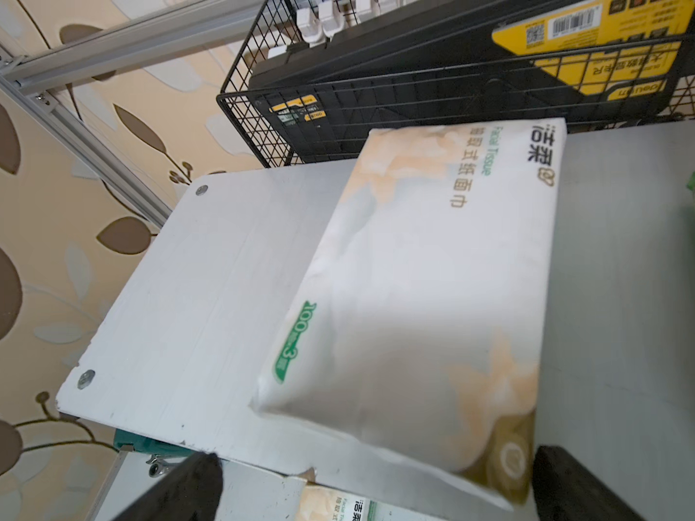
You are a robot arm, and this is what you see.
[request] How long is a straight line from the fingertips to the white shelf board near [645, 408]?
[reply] 4.3 in
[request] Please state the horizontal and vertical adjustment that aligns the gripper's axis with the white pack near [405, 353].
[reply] 0.4 in to the right, 1.1 in up
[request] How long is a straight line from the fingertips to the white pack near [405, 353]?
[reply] 1.3 in
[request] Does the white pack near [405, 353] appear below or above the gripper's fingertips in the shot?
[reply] above
